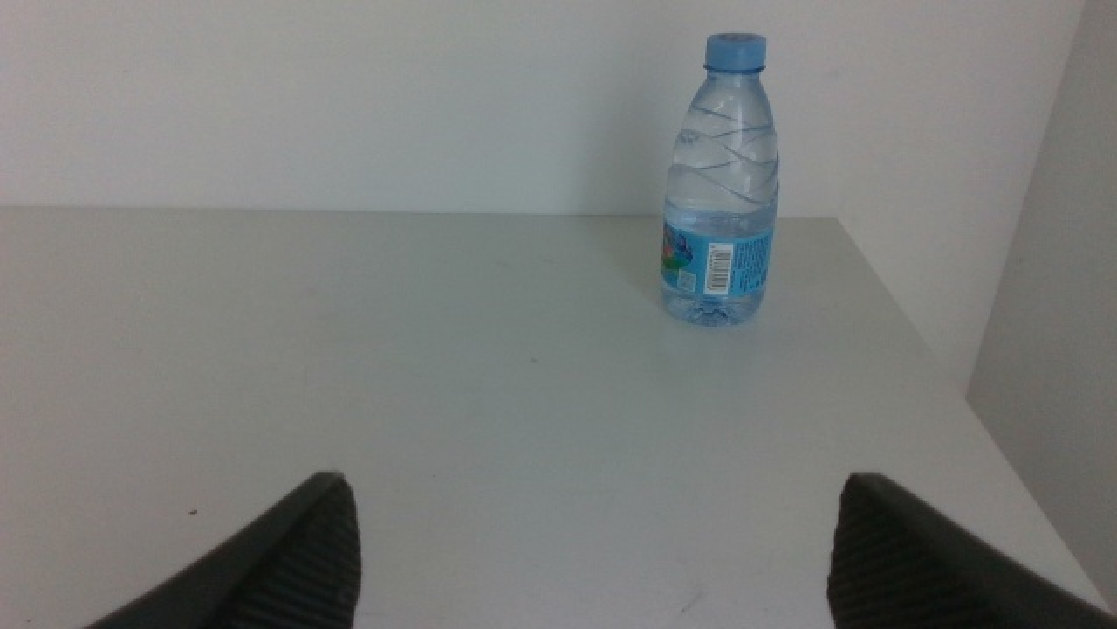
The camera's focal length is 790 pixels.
Please say whether the bottle is narrow enough for gripper fingers that open to 2 inches.
no
To be placed on the blue cap at pixel (x=735, y=51), does the bottle have to go down or up in the frame?
up
